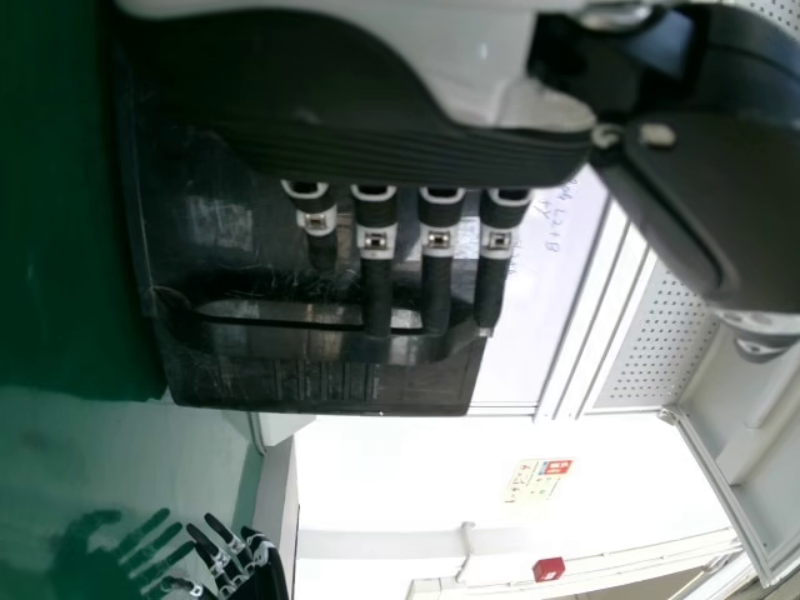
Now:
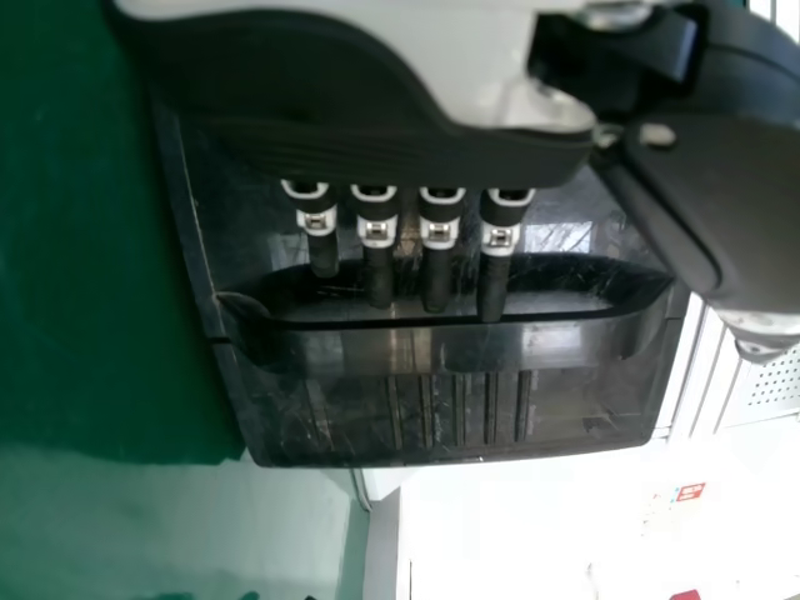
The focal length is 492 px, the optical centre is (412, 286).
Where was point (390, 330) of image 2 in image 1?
[272, 322]
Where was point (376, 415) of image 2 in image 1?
[265, 374]
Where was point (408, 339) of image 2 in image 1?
[283, 329]
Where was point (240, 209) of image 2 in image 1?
[179, 226]
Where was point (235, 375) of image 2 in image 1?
[166, 338]
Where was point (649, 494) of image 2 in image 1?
[518, 464]
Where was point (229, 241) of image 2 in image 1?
[170, 247]
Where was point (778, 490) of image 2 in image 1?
[640, 476]
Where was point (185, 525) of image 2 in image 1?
[124, 444]
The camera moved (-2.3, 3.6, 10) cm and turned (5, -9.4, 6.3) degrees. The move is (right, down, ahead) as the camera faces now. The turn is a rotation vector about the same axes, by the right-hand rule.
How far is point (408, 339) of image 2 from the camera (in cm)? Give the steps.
In image 1: (283, 329)
Lens distortion: small
Corrected for the turn = (283, 329) rotated by (-5, 9.4, -6.3) degrees = (373, 380)
Disparity in y = 380 - 339 = 41 px
Pixels from centre = 380 - 286 = 94 px
Depth = (focal length * move down - pixels from centre * move ahead) / disparity = (492 * 3.6 - 94 * 10) / 41 = (1771.2 - 940) / 41 = 831.2 / 41 = 20.3 cm
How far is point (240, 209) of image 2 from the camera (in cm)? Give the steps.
In image 1: (179, 226)
Lens distortion: too large to triangulate
Estimated depth ≈ 20.6 cm
